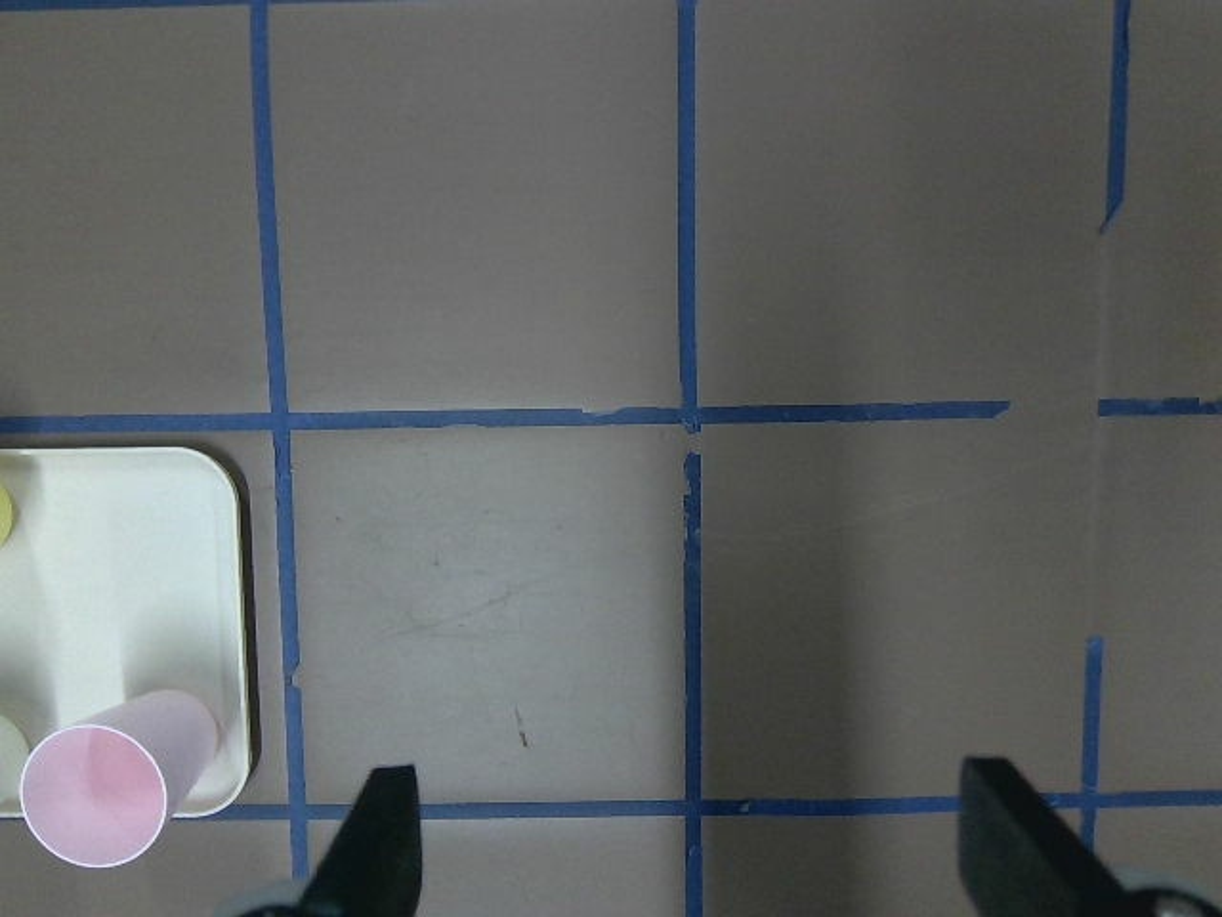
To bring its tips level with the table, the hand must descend thirty-six centimetres.
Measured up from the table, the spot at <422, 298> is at zero centimetres.
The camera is fifty-two centimetres above the table.
